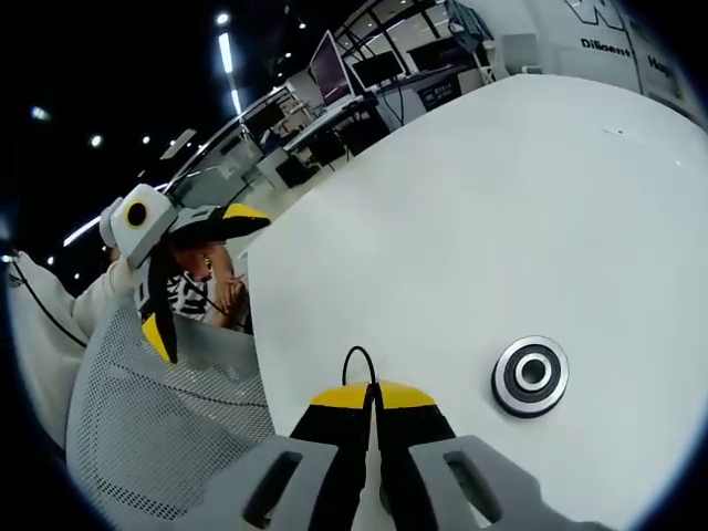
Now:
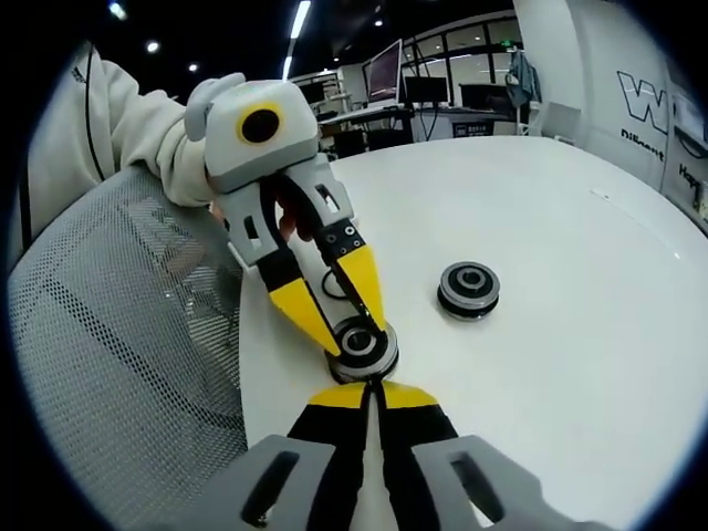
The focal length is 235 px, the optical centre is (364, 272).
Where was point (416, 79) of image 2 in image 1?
[363, 62]
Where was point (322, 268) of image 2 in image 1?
[342, 370]
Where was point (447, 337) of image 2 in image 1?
[510, 443]
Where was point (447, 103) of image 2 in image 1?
[403, 74]
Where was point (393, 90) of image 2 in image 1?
[344, 84]
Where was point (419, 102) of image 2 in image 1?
[377, 83]
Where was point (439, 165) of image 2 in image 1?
[430, 155]
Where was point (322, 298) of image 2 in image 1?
hidden
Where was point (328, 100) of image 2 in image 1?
[288, 115]
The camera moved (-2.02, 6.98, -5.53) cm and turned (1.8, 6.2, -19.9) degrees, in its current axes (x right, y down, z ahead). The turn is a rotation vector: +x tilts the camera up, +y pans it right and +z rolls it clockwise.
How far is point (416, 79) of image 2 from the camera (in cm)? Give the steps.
In image 1: (363, 62)
Lens distortion: too large to triangulate
Estimated depth ≈ 192.0 cm
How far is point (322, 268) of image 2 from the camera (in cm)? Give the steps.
In image 1: (342, 370)
Lens distortion: small
Corrected for the turn = (342, 370) rotated by (-1.8, -6.2, 19.9) degrees = (281, 363)
Shift in y = 363 − 268 = 95 px
Pixels from centre = 363 − 272 = 91 px
Depth = (focal length × move down − pixels from centre × move ahead) ÷ shift = (235 × 6.98 − 91 × (-5.53)) ÷ 95 = (1640.3 − (-503.23)) ÷ 95 = 2143.53 ÷ 95 = 22.6 cm
